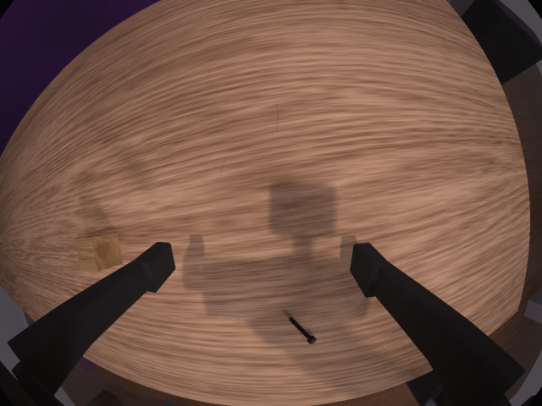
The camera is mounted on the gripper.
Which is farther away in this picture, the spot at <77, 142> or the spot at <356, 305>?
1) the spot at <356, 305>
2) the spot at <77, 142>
2
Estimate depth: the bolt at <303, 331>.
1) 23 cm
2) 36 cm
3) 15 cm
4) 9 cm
3
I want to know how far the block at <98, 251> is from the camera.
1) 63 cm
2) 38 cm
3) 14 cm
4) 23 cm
3
